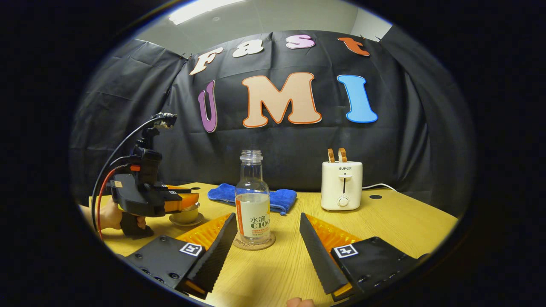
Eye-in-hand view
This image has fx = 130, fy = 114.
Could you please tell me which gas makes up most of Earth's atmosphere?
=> Nitrogen
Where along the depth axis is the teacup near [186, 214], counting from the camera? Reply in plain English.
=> Approximately 24.3 cm.
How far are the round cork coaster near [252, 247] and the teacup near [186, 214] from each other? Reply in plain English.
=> Just about 19.1 cm.
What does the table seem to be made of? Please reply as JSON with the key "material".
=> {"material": "wood"}
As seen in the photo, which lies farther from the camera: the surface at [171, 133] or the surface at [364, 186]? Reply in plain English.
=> The surface at [171, 133] is further away.
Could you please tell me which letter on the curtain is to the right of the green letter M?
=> The letter M is actually orange, not green, and the letter to its right is I.
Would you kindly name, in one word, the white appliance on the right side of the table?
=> Toaster
